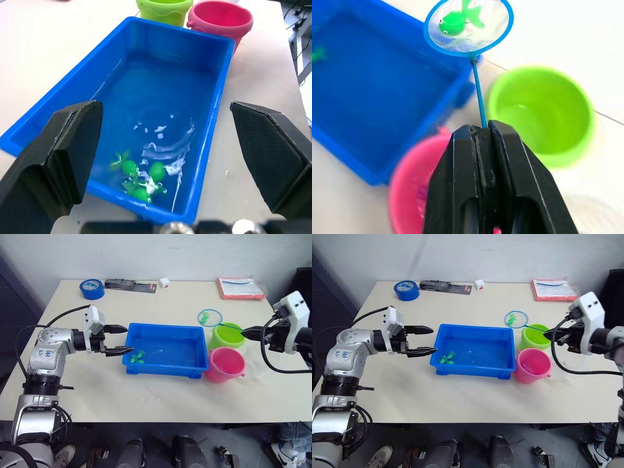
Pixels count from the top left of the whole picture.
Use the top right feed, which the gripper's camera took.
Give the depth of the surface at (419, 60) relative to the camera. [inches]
13.1 in.
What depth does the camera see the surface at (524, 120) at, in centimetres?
28.8 cm.
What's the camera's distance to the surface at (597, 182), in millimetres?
271 mm.
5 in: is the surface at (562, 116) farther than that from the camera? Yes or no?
Yes.
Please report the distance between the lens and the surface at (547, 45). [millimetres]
377 mm.
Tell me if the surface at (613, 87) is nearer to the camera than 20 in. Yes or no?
Yes.
